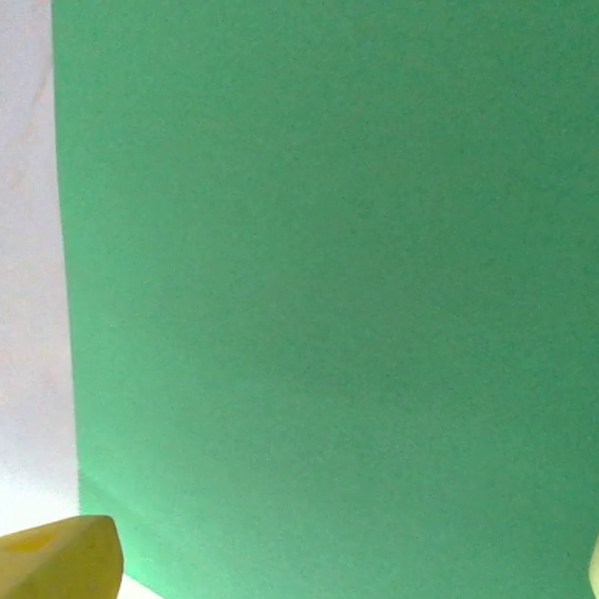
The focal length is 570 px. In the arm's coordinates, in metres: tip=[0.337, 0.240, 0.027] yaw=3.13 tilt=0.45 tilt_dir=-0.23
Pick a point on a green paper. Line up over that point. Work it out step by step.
Green paper: at (434, 275)
Going straight down, the gripper lands at: (397, 493)
Error right in the image ~ 0.006 m
Error up in the image ~ 0.043 m
Image right, in the arm's axes = (cos(yaw), sin(yaw)) = (cos(3.13), sin(3.13)) = (-1.000, 0.012)
Image up, in the arm's axes = (-sin(yaw), cos(yaw)) = (-0.012, -1.000)
Move = error right * image right + error up * image up = 0.006 * (-1.000, 0.012) + 0.043 * (-0.012, -1.000) = (-0.007, -0.043) m
New position = tip + move = (0.337, 0.240) + (-0.007, -0.043) = (0.330, 0.197) m
Length of the move = sqrt((-0.007)**2 + (-0.043)**2) = 0.044 m
Lined up before moving (within 0.02 m)? 0.044 >= 0.02, so no
